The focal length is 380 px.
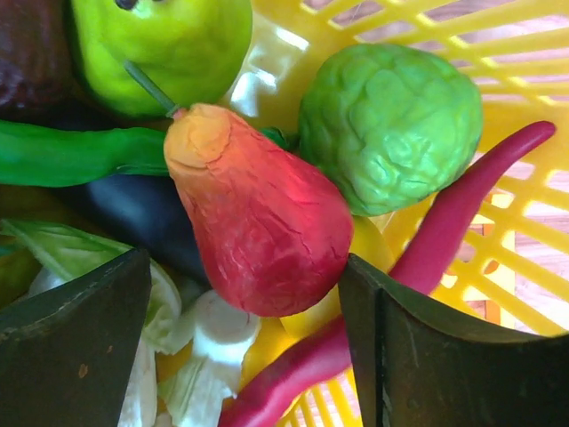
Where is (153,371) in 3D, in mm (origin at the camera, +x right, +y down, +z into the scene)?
(-52, 63, 149)

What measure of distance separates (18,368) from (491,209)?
0.611 ft

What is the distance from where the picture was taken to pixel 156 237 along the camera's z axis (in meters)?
0.151

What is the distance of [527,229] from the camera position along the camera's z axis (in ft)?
0.545

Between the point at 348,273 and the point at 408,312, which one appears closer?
the point at 408,312

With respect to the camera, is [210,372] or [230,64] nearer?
[230,64]

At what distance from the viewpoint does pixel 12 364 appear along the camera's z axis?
64mm

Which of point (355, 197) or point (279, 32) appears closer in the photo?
point (355, 197)

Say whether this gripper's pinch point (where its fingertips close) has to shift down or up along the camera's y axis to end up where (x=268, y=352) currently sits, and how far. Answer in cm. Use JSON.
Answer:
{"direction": "down", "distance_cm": 4.5}

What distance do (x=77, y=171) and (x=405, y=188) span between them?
114 millimetres

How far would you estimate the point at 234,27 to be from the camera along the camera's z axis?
122mm

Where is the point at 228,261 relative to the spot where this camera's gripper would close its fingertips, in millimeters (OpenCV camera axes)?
(-1, -2, -31)

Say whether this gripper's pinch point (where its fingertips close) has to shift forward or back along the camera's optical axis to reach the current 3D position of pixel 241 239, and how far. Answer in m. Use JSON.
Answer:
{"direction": "back", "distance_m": 0.034}

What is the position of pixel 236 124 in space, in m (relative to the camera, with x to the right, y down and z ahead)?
(-0.015, -0.028, 0.117)

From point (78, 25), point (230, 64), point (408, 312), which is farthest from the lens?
point (230, 64)

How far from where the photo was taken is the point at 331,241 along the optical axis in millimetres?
120

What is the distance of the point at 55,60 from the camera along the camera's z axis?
0.108 meters

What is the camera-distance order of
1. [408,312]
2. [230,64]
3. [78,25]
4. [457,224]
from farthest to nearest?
[457,224] > [230,64] > [78,25] > [408,312]

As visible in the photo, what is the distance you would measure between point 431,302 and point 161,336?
10.7 cm

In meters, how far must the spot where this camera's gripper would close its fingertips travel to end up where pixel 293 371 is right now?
0.051

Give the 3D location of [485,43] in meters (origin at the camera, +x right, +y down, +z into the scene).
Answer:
(0.068, -0.058, 0.133)

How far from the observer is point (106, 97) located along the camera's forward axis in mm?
127

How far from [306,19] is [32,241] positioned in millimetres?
144

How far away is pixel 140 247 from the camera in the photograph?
0.142m

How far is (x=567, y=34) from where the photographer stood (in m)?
0.108

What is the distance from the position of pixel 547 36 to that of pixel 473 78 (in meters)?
0.047

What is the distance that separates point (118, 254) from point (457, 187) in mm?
140
